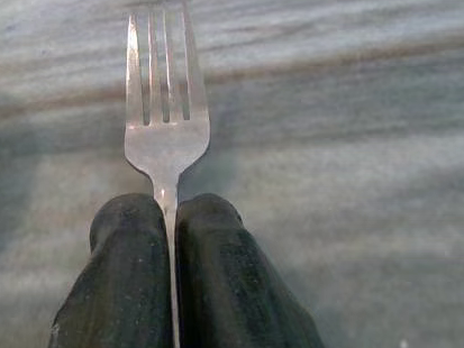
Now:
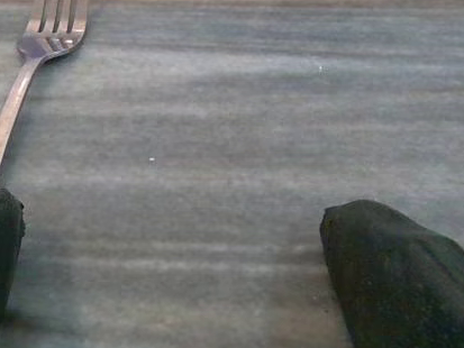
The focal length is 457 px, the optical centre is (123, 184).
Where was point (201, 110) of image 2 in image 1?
[436, 240]
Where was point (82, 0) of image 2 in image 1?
[197, 82]
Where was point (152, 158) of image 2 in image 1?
[403, 344]
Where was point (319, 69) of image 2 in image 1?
out of view
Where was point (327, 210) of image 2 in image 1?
out of view
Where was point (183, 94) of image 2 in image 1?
[396, 214]
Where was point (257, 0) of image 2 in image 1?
[429, 43]
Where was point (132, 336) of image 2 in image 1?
out of view
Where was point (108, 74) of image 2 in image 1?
[274, 193]
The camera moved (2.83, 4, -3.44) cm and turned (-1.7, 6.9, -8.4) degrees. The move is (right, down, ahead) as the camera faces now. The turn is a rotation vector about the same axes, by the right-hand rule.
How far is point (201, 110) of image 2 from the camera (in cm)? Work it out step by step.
In image 1: (436, 240)
Lens distortion: small
Corrected for the turn = (436, 240) rotated by (1.7, -6.9, 8.4) degrees = (351, 261)
Disparity in y = 261 - 110 = 151 px
Pixels from centre = 261 - 184 = 77 px
Depth = (focal length * move down - pixels from centre * move ahead) / disparity = (457 * 4 - 77 * (-3.44)) / 151 = (1828 - (-264.88)) / 151 = 2092.88 / 151 = 13.9 cm
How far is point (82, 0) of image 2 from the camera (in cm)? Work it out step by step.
In image 1: (197, 82)
Lens distortion: small
Corrected for the turn = (197, 82) rotated by (1.7, -6.9, 8.4) degrees = (157, 77)
Disparity in y = 77 - 0 = 77 px
Pixels from centre = 77 - 184 = -107 px
Depth = (focal length * move down - pixels from centre * move ahead) / disparity = (457 * 4 - (-107) * (-3.44)) / 77 = (1828 - 368.08) / 77 = 1459.92 / 77 = 19.0 cm
